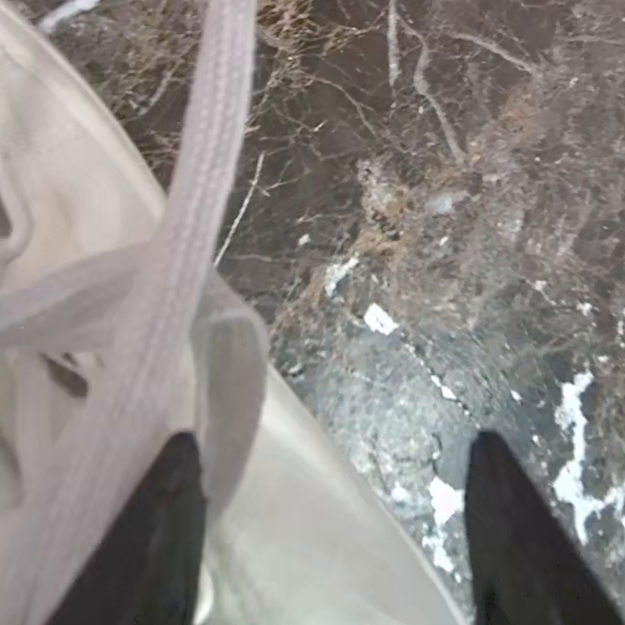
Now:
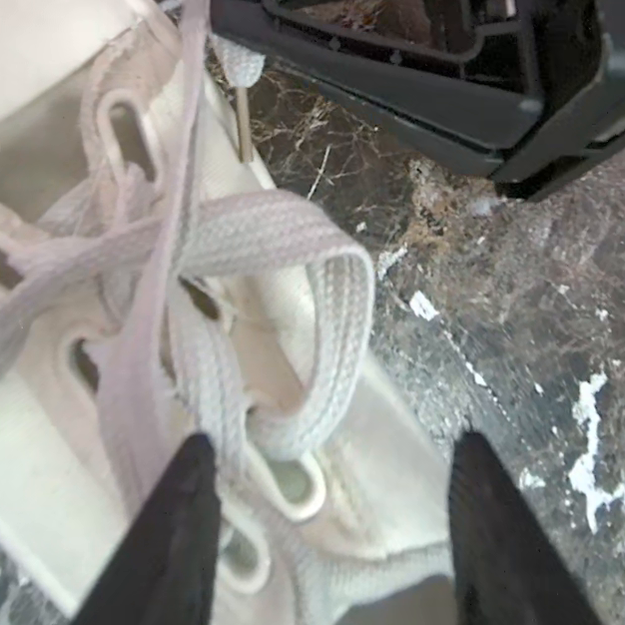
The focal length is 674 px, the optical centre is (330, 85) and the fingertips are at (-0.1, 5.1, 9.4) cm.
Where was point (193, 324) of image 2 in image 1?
[54, 408]
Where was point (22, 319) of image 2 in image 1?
out of view
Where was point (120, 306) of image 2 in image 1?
out of view
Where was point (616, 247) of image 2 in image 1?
[598, 233]
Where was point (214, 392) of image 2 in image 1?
[75, 489]
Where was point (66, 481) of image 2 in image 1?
out of view
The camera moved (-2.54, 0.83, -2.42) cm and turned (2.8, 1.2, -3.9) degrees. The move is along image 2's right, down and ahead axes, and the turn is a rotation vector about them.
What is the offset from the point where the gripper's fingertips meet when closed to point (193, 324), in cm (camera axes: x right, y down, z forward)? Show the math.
In image 1: (54, 408)
Lens distortion: small
Corrected for the turn = (54, 408) rotated by (-2.8, -1.2, 3.9) degrees = (7, 432)
Shift in x = 7 − 193 = -186 px
Pixels from centre = 7 − 330 = -323 px
Depth = (focal length × move right − pixels from centre × move ahead) / shift = (674 × (-2.54) − (-323) × (-2.42)) / (-186) = (-1711.96 − 781.66) / (-186) = -2493.62 / (-186) = 13.4 cm
Right of the camera ≈ -2.7 cm
Down from the camera ≈ 4.4 cm
Offset = (right, down, depth) − fingertips = (-2.7, 4.4, 13.4) − (-0.1, 5.1, 9.4) = (-2.6, -0.7, 4.0) cm
If I closed now, would that point be between the fingertips? no
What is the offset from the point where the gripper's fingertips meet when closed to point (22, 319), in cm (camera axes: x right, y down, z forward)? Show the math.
In image 1: out of view, so can't triangulate
Depth ≈ 13.0 cm
Right of the camera ≈ -5.9 cm
Down from the camera ≈ 4.2 cm
Offset = (right, down, depth) − fingertips = (-5.9, 4.2, 13.0) − (-0.1, 5.1, 9.4) = (-5.8, -0.9, 3.6) cm
If I closed now, would that point be between the fingertips? no
